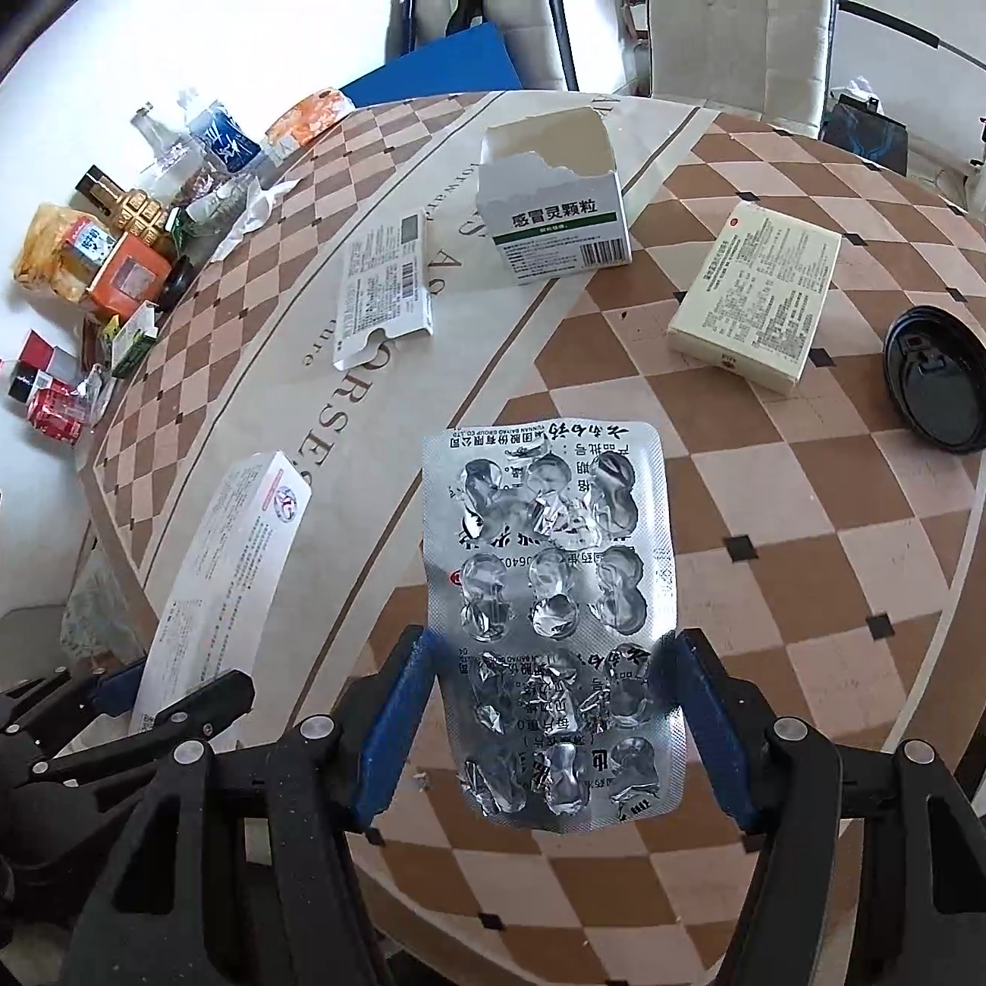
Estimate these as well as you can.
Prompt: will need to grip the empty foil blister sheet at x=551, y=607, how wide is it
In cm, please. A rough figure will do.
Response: roughly 6 cm

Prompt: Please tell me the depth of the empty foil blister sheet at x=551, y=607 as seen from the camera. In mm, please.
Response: That's 111 mm.

